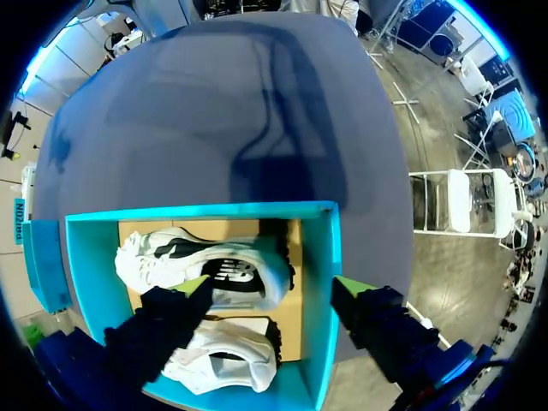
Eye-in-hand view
What depth does the camera see the surface at x=247, y=271 at? In cm, please. Digits only. 22.6
camera to the surface at x=186, y=121 distance pls
In cm, please. Digits only. 28.7
Could you estimate how far the surface at x=179, y=105 is from the camera? In cm, please. Digits only. 28.9
What's the distance from my viewpoint to the surface at x=329, y=275? In cm, please. Digits only. 14.5
How far into the scene is the surface at x=224, y=102, counting from the camera? In cm, please. Digits only. 29.0
